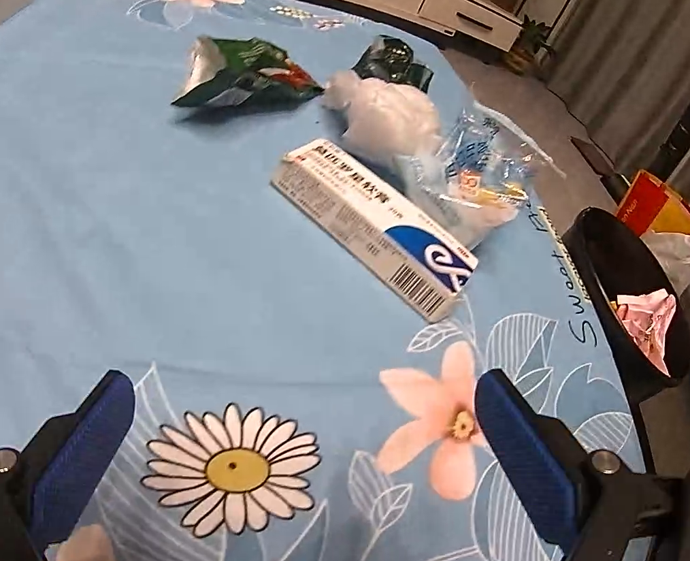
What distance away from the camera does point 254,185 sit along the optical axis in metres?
0.252

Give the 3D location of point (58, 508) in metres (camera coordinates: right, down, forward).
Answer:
(-0.055, 0.047, 0.059)

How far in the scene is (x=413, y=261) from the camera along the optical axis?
9.23 inches

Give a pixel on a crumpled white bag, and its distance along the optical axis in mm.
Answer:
(388,111), 267 mm

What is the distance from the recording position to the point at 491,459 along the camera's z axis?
0.205 meters

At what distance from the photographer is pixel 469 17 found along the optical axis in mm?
1744

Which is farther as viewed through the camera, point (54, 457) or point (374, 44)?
point (374, 44)

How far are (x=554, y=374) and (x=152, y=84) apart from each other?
14.38 inches

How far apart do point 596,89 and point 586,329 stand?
2.475 m

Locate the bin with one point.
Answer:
(627, 289)

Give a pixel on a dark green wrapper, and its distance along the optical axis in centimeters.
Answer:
[392,60], 34.1 centimeters

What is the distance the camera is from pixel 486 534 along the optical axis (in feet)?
0.584

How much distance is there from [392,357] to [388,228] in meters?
0.074

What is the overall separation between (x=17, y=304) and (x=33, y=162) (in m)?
0.102

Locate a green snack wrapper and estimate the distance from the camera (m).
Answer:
(245, 74), 0.249 m

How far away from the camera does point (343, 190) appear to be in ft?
0.803

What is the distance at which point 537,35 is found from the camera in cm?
205.9

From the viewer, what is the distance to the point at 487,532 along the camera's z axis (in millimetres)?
179

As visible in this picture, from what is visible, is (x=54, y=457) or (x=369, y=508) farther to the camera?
(x=369, y=508)

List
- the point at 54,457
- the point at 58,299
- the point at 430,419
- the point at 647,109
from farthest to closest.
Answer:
the point at 647,109, the point at 430,419, the point at 58,299, the point at 54,457

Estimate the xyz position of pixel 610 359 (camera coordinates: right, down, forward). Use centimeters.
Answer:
(21.9, 6.7, 29.0)
